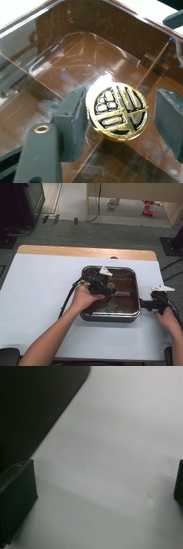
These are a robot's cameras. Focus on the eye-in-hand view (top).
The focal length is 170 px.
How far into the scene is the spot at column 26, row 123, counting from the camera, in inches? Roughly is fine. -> I'd estimate 7 in.
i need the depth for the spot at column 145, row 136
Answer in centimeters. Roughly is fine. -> Maybe 17 cm.
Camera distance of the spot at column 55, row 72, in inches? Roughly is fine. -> Roughly 8 in from the viewpoint.
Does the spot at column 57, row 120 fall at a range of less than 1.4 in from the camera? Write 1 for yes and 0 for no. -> 0
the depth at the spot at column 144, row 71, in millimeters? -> 210 mm from the camera.
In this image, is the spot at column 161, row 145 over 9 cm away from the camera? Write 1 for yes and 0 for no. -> 1
